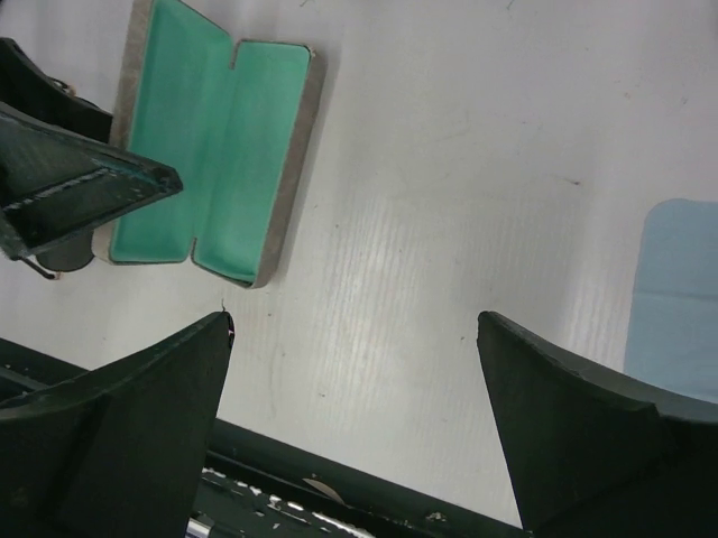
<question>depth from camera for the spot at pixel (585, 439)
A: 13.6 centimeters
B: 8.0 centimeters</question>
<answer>B</answer>
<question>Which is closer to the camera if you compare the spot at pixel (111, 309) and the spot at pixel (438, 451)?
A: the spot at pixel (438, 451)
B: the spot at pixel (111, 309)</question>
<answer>A</answer>
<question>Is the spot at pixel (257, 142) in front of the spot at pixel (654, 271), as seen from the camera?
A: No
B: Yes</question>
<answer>A</answer>
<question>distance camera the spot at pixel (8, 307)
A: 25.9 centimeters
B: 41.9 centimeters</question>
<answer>B</answer>
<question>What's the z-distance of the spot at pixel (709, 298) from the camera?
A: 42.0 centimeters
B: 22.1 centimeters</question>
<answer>B</answer>
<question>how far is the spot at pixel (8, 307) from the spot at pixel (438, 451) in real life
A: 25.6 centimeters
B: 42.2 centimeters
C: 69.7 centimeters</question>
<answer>B</answer>
